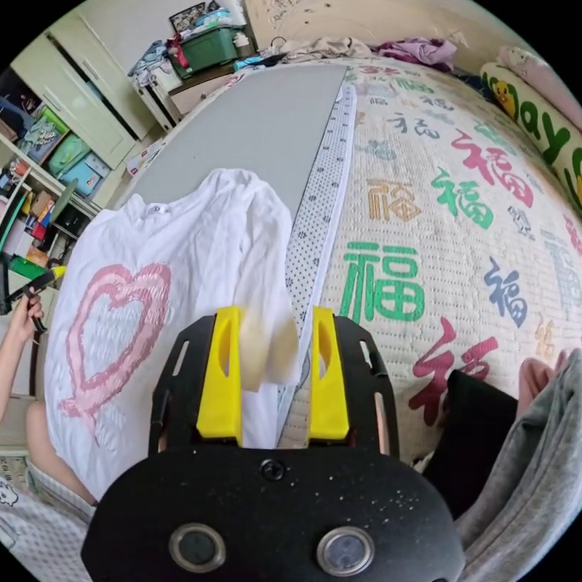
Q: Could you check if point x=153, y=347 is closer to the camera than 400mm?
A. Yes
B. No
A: A. Yes
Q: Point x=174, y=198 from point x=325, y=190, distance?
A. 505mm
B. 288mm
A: B. 288mm
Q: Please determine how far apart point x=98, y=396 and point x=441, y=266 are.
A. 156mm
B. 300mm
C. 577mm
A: C. 577mm
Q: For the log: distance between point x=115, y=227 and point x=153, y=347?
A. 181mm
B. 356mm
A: B. 356mm
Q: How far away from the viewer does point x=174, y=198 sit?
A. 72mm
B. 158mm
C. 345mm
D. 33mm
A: C. 345mm
